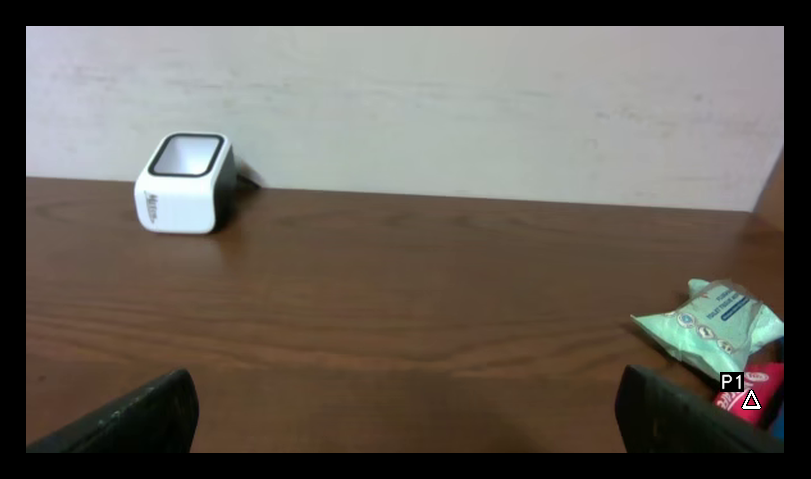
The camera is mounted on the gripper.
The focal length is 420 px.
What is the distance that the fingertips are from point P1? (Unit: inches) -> 13.0 in.
